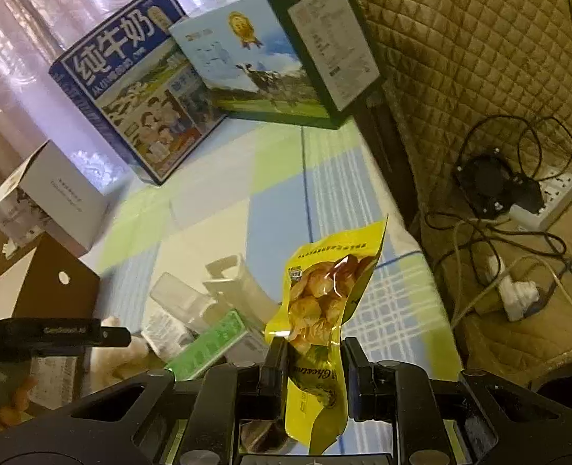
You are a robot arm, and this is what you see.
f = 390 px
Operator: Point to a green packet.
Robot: [210, 341]
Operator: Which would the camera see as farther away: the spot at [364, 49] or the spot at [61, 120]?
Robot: The spot at [61, 120].
